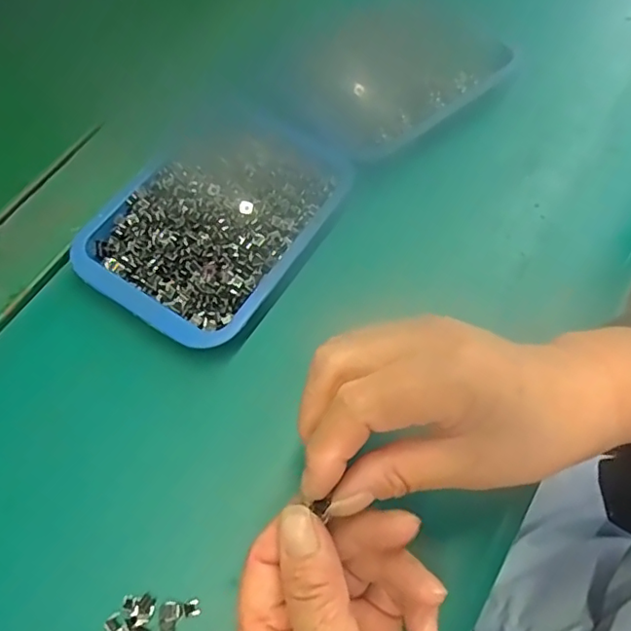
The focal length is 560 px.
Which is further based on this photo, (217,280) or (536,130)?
(536,130)

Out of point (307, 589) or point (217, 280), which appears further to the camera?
point (217, 280)

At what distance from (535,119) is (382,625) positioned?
33.5 cm

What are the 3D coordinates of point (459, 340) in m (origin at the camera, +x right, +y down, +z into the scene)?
(0.053, 0.009, 0.208)

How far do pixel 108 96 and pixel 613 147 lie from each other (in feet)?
2.826

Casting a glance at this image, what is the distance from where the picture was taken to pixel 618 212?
1.217 feet

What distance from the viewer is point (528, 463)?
8.33 inches

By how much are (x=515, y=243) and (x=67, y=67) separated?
896mm

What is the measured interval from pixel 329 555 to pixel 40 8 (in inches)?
39.26

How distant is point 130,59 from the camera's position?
3.109 feet

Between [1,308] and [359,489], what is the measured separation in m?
0.248

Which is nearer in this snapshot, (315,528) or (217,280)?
(315,528)

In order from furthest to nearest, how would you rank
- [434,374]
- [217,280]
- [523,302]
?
[523,302] → [217,280] → [434,374]

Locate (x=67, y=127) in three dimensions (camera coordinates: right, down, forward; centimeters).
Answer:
(-44.1, -33.5, 100.6)

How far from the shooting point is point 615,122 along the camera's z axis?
401mm

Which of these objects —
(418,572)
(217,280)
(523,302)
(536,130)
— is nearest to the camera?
(418,572)

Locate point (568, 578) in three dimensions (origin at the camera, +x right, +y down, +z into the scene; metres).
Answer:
(0.168, 0.175, 0.375)

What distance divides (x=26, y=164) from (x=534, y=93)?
0.915 m

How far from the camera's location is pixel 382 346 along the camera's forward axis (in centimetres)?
21.2

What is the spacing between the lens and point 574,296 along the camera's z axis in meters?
0.343

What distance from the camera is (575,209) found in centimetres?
36.8

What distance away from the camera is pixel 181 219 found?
0.329 metres

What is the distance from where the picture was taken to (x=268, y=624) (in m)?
0.208
